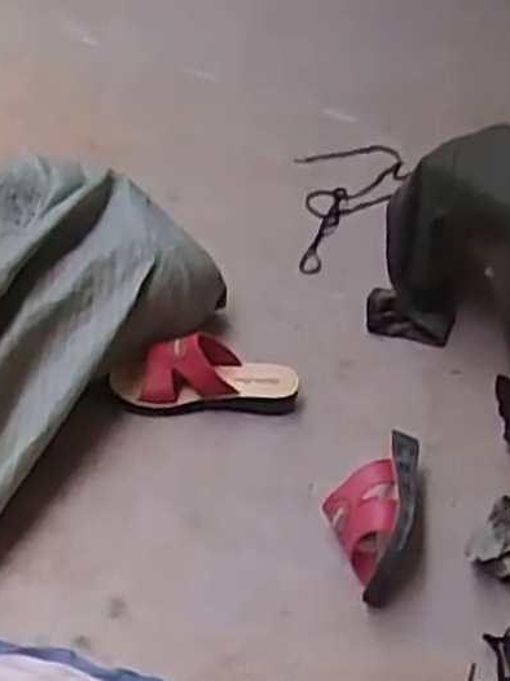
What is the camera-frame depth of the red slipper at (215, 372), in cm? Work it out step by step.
Edge pixels: (108, 377), (299, 377)
Real size across the view ≈ 24.3 cm
Size in pixels = 299 - 108 = 191 px
Focal length ≈ 950 px
Depth = focal length · real size / size in pixels = 950 · 24.3 / 191 = 120.9 cm
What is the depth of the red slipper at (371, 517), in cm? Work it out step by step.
Edge pixels: (418, 442), (363, 600)
Real size across the view ≈ 18.4 cm
Size in pixels = √((418 - 363)² + (600 - 442)²) = 167 px
Depth = focal length · real size / size in pixels = 950 · 18.4 / 167 = 104.7 cm
